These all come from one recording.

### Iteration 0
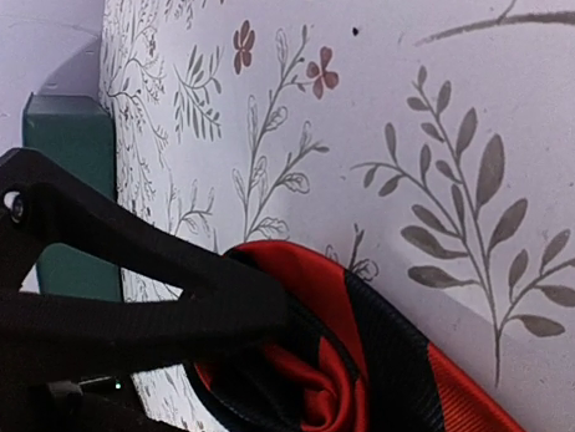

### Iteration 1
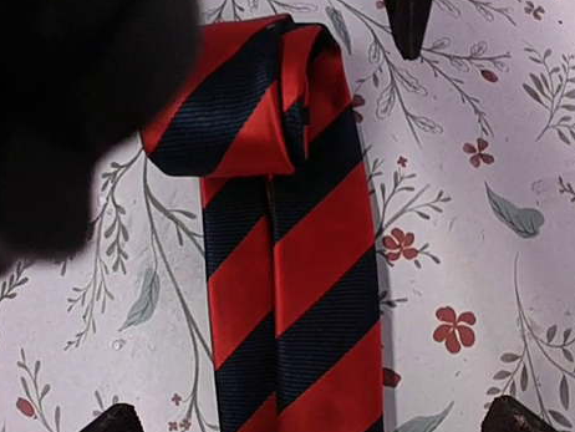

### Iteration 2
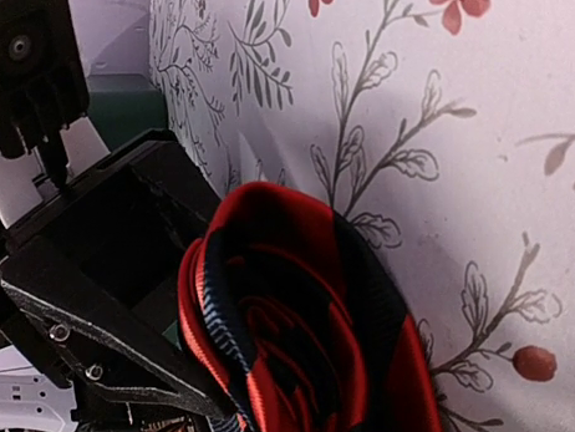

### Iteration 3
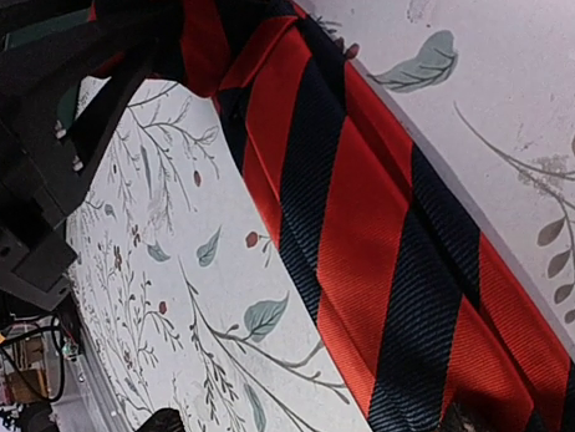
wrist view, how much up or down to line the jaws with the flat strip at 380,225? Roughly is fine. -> Around 37 millimetres up, I think.
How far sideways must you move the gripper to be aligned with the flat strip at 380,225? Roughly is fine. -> My estimate is 18 millimetres to the right.
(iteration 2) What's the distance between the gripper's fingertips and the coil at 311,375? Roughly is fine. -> roughly 24 millimetres
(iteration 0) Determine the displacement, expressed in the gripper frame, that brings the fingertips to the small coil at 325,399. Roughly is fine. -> Looks like 2 millimetres to the right, 21 millimetres up and 9 millimetres back.
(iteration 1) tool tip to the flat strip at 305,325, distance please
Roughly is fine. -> Something like 43 millimetres.
